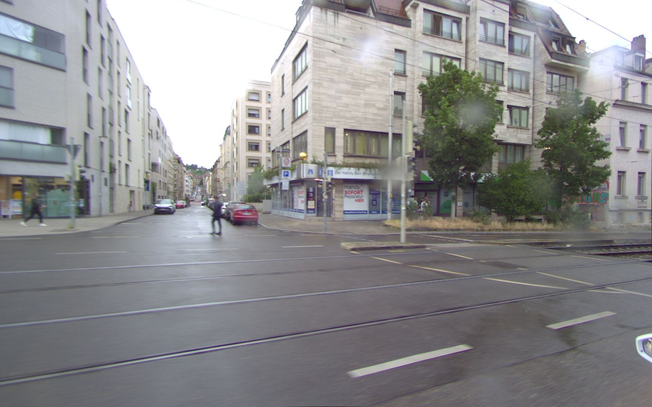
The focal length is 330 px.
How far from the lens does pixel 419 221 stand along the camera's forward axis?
2210cm

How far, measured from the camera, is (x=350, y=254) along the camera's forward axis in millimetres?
10022

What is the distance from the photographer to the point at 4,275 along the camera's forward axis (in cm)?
623

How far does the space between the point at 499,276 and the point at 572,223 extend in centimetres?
2383

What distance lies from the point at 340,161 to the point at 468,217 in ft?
32.8

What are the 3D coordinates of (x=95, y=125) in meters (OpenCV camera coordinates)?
(-18.14, -6.02, 26.01)

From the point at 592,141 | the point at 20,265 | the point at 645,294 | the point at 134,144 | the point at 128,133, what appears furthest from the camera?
the point at 134,144

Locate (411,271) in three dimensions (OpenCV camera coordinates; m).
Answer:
(1.95, 1.48, 7.85)

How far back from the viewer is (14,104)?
1947 centimetres

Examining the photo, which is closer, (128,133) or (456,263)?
(456,263)

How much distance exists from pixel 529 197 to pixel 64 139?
103ft

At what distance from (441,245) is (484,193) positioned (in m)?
14.9

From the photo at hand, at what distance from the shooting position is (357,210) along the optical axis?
83.1ft

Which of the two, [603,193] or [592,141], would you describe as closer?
[592,141]

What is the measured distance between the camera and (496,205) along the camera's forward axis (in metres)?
24.4

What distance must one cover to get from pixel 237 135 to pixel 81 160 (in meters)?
37.4

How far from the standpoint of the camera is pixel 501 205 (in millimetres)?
23627

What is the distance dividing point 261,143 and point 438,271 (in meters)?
54.0

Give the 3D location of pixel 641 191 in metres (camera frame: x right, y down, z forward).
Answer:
(30.09, -1.34, 32.09)

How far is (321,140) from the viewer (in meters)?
23.9

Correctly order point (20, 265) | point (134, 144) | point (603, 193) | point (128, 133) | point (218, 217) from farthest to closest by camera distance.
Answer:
point (134, 144)
point (128, 133)
point (603, 193)
point (218, 217)
point (20, 265)

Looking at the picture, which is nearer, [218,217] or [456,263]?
[456,263]

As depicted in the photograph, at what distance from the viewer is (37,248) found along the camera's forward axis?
10125mm
